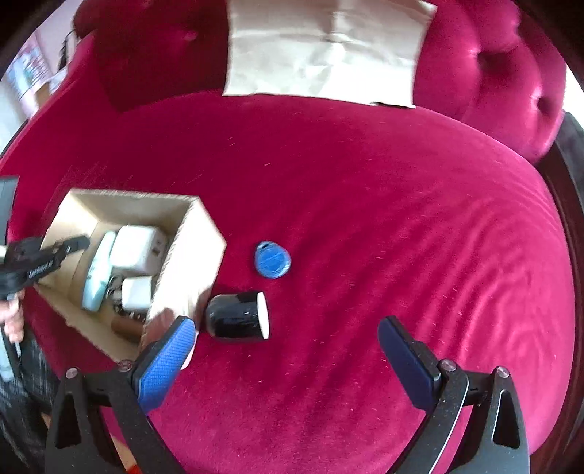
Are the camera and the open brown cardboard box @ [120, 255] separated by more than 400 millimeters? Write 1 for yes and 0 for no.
0
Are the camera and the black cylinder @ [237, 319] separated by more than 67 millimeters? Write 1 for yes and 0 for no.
1
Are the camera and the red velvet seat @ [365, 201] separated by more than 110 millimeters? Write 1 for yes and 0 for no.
1
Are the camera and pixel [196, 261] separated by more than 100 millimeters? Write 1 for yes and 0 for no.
1
